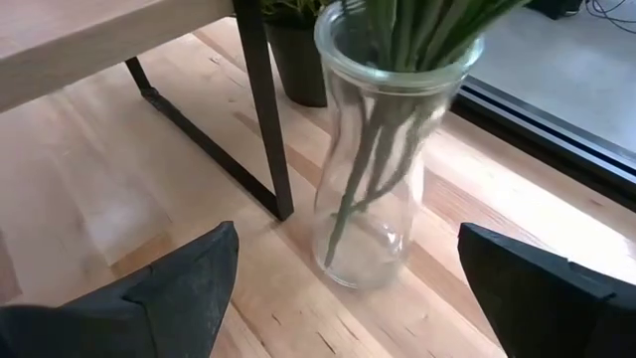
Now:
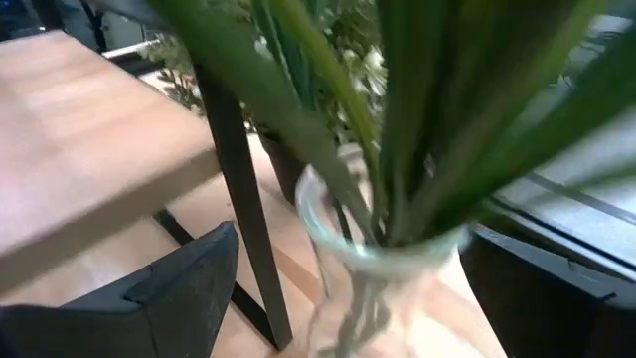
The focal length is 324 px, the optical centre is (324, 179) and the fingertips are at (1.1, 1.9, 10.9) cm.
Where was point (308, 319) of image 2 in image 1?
[310, 199]
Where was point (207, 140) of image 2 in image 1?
out of view
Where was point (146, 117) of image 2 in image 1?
out of view
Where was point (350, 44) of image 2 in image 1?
out of view
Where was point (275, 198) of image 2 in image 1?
[279, 97]
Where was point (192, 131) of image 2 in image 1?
out of view
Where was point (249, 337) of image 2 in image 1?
[254, 210]
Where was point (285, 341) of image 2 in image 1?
[287, 213]
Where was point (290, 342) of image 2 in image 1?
[291, 214]
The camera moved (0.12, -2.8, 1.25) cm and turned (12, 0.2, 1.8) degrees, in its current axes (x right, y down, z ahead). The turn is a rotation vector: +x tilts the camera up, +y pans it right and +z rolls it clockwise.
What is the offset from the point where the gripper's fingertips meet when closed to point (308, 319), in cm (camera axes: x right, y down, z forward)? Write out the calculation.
In image 1: (310, 199)
Lens distortion: small
With the camera's turn undone = (310, 199) rotated by (-12, -0.2, -1.8) degrees = (310, 270)
Parallax in y = 270 - 319 = -49 px
Pixels from centre = 270 - 179 = 91 px
Depth = (focal length * move down - pixels from centre * move ahead) / parallax = (324 * (-2.8) - 91 * 1.25) / (-49) = (-907.2 - 113.75) / (-49) = -1020.95 / (-49) = 20.8 cm
Right of the camera = (x - centre x) * depth / focal length = (308 - 324) * 20.8 / 324 = -1.0 cm
Down from the camera = (y - centre y) * depth / focal length = (319 - 179) * 20.8 / 324 = 9.0 cm
Offset = (right, down, depth) - fingertips = (-1.0, 9.0, 20.8) - (1.1, 1.9, 10.9) = (-2.1, 7.1, 9.9) cm
If I closed now, would that point be between the fingertips? no
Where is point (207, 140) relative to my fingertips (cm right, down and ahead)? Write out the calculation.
In image 1: out of view, so can't triangulate
Estimated depth ≈ 10.0 cm
Right of the camera = (x - centre x) * depth / focal length = (207 - 324) * 10.0 / 324 = -3.6 cm
Down from the camera = (y - centre y) * depth / focal length = (140 - 179) * 10.0 / 324 = -1.2 cm
Offset = (right, down, depth) - fingertips = (-3.6, -1.2, 10.0) - (1.1, 1.9, 10.9) = (-4.7, -3.1, -0.9) cm
If I closed now, would that point be between the fingertips? no
